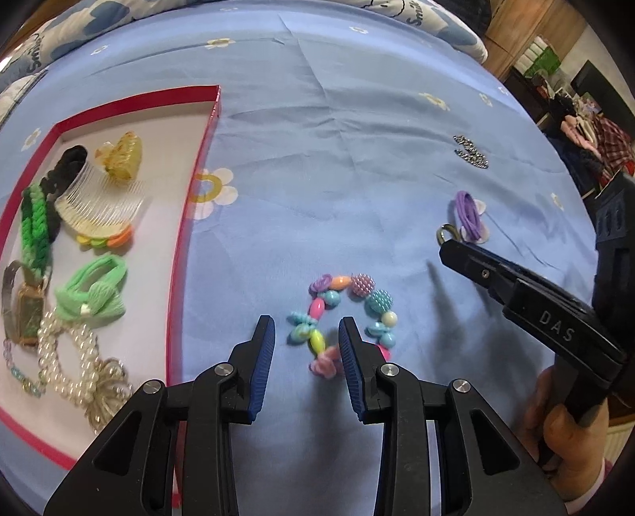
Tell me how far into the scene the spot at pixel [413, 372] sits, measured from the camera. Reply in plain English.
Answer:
The estimated depth of the spot at pixel [413, 372] from the camera is 12.8 cm.
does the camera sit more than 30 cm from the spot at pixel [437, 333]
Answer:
No
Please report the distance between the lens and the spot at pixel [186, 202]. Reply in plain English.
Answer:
The distance from the camera to the spot at pixel [186, 202] is 11.6 cm.
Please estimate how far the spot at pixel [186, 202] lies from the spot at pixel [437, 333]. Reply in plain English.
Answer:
The vector from the spot at pixel [186, 202] to the spot at pixel [437, 333] has a length of 17.1 cm.
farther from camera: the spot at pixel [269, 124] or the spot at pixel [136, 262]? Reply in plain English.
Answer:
Between the spot at pixel [269, 124] and the spot at pixel [136, 262], the one lying at greater depth is the spot at pixel [269, 124].
